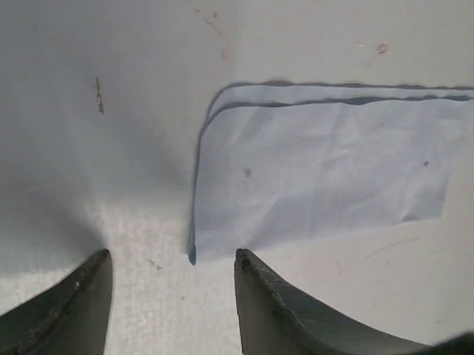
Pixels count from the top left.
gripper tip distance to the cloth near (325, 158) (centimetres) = 7.5
